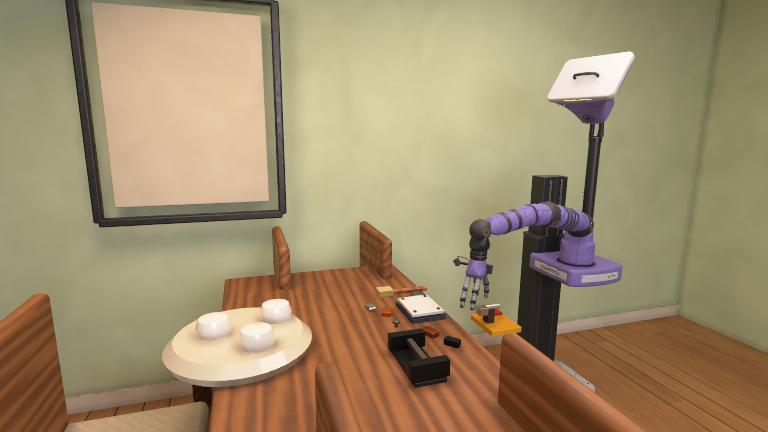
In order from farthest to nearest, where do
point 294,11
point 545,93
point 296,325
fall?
point 545,93 → point 294,11 → point 296,325

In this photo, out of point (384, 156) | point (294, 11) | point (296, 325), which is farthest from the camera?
point (384, 156)

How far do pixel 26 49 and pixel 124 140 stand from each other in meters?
0.551

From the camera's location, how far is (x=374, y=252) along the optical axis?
7.184 feet

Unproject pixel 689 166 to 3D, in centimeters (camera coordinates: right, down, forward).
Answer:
(232.4, -37.7, 330.4)

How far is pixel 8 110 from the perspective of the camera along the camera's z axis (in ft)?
6.433

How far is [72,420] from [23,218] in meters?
1.052

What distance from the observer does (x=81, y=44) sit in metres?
1.896

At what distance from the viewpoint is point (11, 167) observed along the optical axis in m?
2.004

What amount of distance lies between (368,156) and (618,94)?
1.824 metres

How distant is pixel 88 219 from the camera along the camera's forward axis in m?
2.140

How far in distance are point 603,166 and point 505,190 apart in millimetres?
797

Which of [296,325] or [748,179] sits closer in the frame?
[296,325]

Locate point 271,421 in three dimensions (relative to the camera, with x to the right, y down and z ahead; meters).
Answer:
(-0.277, 0.505, 1.068)

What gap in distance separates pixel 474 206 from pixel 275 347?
1.796 m

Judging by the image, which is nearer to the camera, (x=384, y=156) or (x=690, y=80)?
(x=384, y=156)

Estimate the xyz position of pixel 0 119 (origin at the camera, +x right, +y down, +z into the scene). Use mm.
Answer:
(-1729, -435, 1958)

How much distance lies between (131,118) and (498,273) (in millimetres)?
2324

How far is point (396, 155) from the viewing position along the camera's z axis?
2.567m

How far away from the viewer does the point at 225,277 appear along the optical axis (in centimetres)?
239.7

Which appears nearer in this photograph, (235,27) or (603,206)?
(235,27)

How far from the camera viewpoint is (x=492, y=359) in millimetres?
1363

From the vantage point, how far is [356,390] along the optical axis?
3.925 feet
